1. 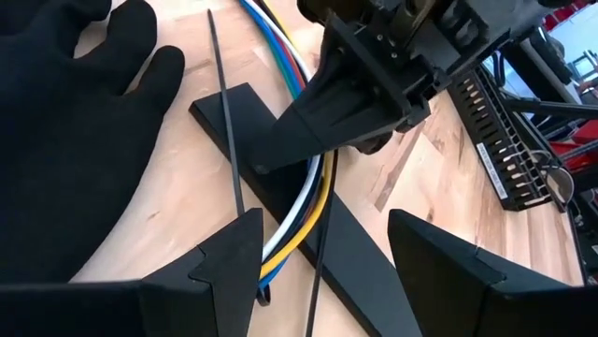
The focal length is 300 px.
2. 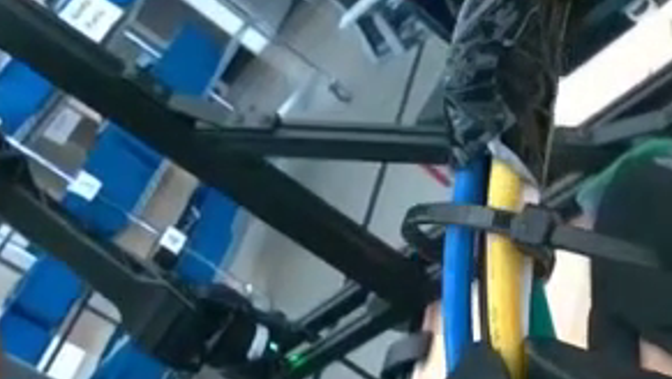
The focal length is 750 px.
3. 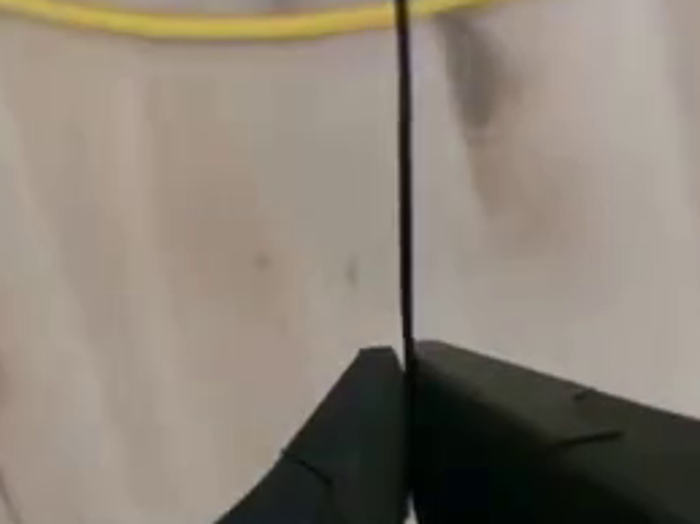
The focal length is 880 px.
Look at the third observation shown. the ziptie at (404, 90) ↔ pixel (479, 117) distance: 1.7 centimetres
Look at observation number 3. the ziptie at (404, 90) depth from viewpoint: 17.4 centimetres
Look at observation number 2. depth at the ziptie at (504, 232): 10.5 centimetres
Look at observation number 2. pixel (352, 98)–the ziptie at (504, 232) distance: 414.9 centimetres
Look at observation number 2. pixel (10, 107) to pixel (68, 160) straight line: 40.4 centimetres
